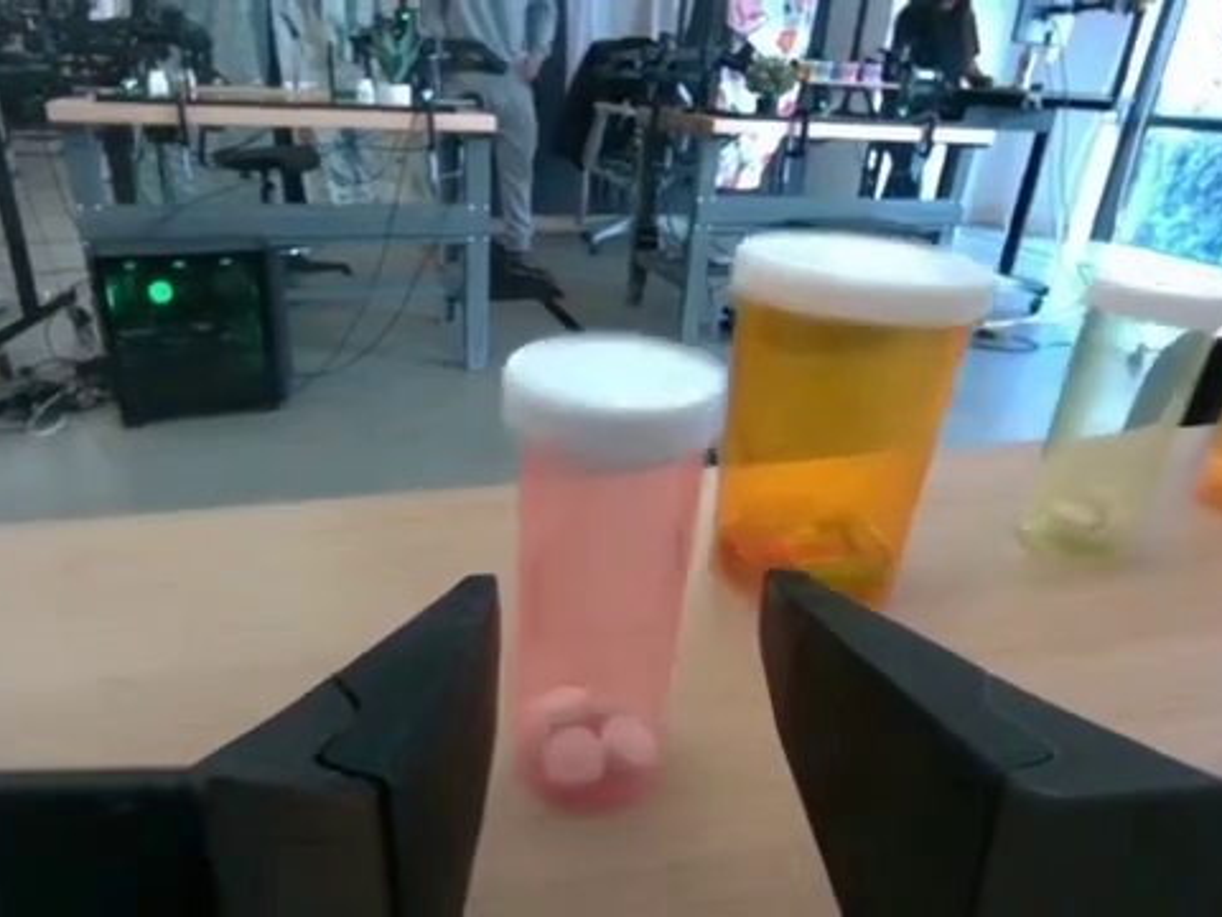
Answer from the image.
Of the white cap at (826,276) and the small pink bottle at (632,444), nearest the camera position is the small pink bottle.
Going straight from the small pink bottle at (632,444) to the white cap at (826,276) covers 3in.
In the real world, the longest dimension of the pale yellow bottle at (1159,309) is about 3in.
